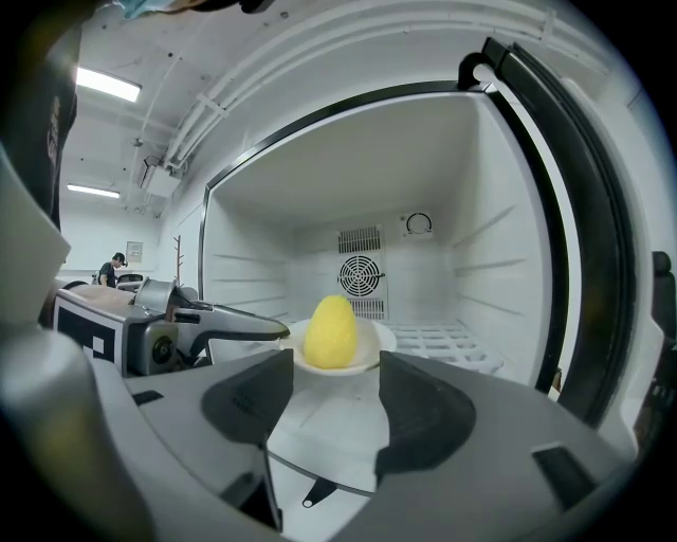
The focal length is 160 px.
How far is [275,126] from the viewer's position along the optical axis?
1130 millimetres

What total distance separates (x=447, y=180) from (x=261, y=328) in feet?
0.958

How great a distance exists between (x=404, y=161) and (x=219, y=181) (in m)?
0.265

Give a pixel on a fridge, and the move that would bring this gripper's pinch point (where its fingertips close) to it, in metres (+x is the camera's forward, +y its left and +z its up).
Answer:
(318,238), offset (0.252, 0.027, 0.127)

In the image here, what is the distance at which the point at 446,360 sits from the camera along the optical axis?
0.379 ft

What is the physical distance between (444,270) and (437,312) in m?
0.076

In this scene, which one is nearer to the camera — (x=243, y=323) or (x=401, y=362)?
(x=401, y=362)

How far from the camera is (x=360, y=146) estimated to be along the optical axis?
0.489 ft

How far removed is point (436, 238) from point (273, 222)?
328mm

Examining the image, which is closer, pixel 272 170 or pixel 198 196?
pixel 272 170

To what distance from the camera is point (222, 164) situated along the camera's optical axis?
141.8cm

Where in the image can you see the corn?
(330, 331)

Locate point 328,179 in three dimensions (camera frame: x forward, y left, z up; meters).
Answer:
(0.208, 0.008, 0.129)

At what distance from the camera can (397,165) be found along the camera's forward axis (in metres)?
0.174

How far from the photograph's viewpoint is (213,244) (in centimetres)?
21.5

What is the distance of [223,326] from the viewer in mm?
119

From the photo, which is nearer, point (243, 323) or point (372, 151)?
point (243, 323)

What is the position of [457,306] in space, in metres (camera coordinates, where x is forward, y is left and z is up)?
(0.216, -0.198, -0.057)

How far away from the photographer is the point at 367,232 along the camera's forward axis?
0.312m
